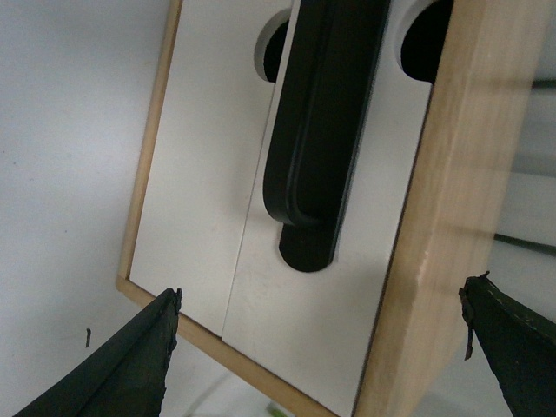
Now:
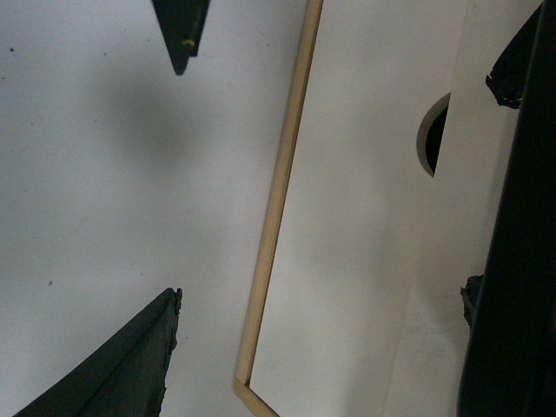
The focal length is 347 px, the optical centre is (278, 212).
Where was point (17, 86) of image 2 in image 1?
out of view
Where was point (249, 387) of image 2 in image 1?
[129, 279]
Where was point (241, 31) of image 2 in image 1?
out of view
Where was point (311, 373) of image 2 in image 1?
[177, 250]
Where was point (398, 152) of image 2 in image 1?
[246, 57]
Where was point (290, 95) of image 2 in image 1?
[170, 17]
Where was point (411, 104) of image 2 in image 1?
[256, 18]
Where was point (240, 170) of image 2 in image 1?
[119, 79]
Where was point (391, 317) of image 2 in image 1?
[234, 185]
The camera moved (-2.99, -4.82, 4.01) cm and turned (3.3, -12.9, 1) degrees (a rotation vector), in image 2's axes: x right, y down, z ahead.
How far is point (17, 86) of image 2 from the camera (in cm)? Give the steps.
Match in image 1: out of view, so can't triangulate
Estimated depth ≈ 14.4 cm
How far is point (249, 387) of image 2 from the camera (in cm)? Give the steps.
Match in image 1: (129, 279)
Lens distortion: small
Corrected for the turn = (129, 279) rotated by (-3.3, 12.9, -1) degrees = (215, 297)
Parallax in y = 297 - 387 = -90 px
Pixels from centre = 297 - 212 = 85 px
Depth = (focal length * move down - pixels from centre * move ahead) / parallax = (347 * (-4.82) - 85 * 4.01) / (-90) = (-1672.54 - 340.85) / (-90) = -2013.39 / (-90) = 22.4 cm
